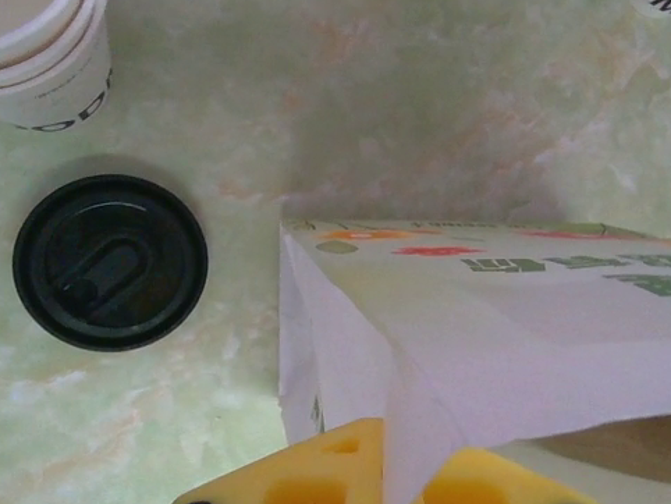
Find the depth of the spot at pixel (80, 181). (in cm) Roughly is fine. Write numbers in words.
twenty-eight centimetres
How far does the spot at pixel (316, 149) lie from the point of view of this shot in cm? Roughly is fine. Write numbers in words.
thirty-three centimetres
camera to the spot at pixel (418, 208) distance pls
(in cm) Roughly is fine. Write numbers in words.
thirty-four centimetres
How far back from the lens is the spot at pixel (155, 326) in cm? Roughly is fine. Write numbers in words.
twenty-eight centimetres
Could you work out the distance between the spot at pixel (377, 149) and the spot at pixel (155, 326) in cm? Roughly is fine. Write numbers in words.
sixteen centimetres
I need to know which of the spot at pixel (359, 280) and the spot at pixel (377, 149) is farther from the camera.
the spot at pixel (377, 149)
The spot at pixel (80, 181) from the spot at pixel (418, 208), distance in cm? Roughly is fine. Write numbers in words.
nineteen centimetres
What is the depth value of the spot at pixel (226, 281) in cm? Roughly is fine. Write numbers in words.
thirty-two centimetres
